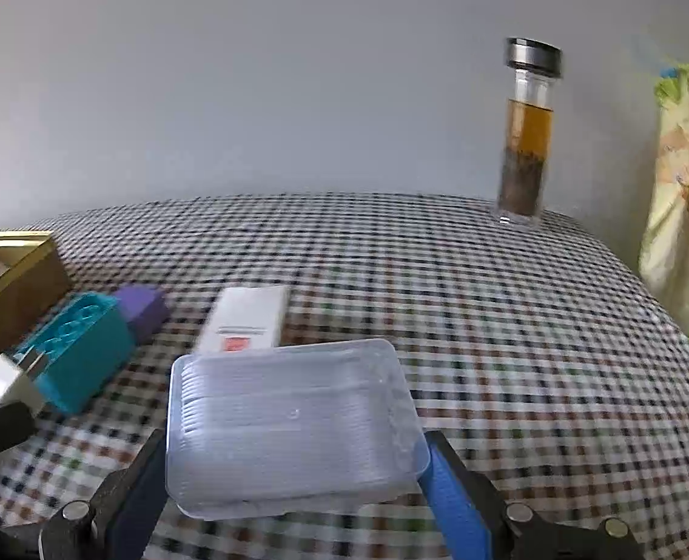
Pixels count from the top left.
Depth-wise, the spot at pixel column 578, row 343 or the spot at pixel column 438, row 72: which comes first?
spot at pixel column 578, row 343

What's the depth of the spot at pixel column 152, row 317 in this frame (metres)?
0.198

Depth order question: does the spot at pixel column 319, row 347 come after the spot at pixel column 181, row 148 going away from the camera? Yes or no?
no

